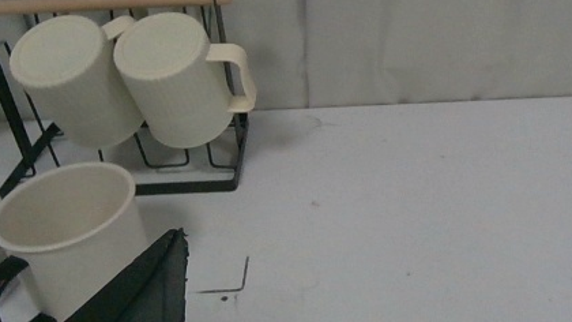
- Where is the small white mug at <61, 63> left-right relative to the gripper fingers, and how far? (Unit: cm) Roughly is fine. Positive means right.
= -23
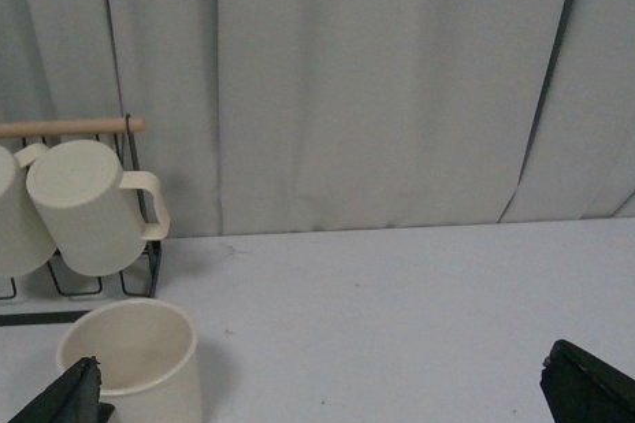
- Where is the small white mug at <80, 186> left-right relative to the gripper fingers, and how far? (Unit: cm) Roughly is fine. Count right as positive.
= -15
